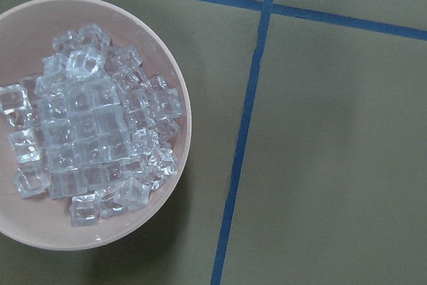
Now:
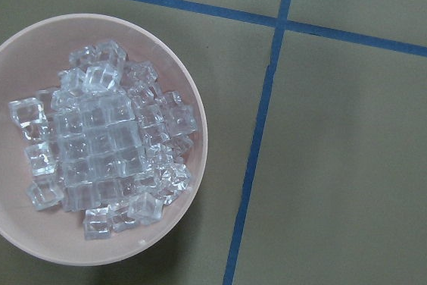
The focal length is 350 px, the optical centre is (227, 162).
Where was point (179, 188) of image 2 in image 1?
[166, 173]
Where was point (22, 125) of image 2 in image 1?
[6, 112]
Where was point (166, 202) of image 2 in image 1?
[154, 188]
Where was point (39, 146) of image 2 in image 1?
[24, 133]
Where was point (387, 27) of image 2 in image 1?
[373, 9]
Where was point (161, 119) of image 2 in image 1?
[147, 104]
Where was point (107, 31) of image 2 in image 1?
[88, 14]
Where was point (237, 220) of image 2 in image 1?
[226, 206]
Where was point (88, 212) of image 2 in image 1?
[74, 199]
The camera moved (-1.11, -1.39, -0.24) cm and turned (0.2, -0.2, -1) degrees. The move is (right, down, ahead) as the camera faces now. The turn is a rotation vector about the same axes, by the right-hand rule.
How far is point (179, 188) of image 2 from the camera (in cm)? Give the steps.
In image 1: (166, 173)
Lens distortion: small
Corrected for the turn = (166, 173) rotated by (-0.2, 0.2, 1) degrees = (167, 173)
Shift in y = 173 - 188 = -15 px
Pixels from centre = 173 - 162 = 11 px
Depth = (focal length × move down - pixels from centre × move ahead) / shift = (350 × (-1.39) - 11 × (-0.24)) / (-15) = (-486.5 - (-2.64)) / (-15) = -483.86 / (-15) = 32.3 cm
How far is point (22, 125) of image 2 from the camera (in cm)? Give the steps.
In image 1: (6, 112)
Lens distortion: small
Corrected for the turn = (6, 112) rotated by (-0.2, 0.2, 1) degrees = (9, 110)
Shift in y = 110 - 125 = -15 px
Pixels from centre = 110 - 162 = -52 px
Depth = (focal length × move down - pixels from centre × move ahead) / shift = (350 × (-1.39) - (-52) × (-0.24)) / (-15) = (-486.5 - 12.48) / (-15) = -498.98 / (-15) = 33.3 cm
